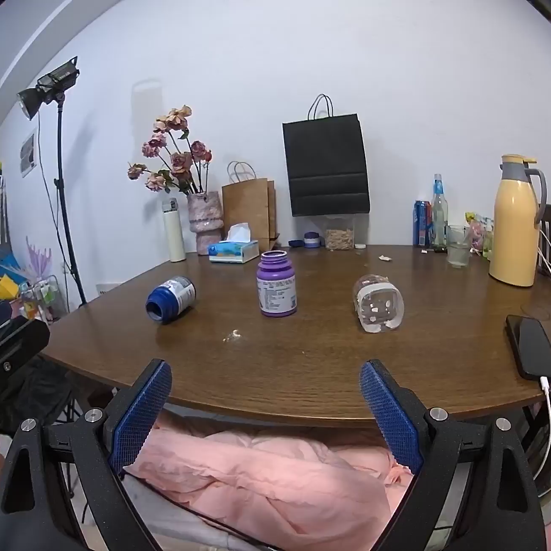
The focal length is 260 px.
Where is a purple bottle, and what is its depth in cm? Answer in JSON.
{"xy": [275, 276], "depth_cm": 39.4}
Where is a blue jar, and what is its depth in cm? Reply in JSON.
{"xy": [167, 301], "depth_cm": 41.7}
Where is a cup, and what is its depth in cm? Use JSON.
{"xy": [457, 234], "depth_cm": 54.2}
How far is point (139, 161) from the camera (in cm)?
101.6
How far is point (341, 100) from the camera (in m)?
0.72
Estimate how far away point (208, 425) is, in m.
0.36
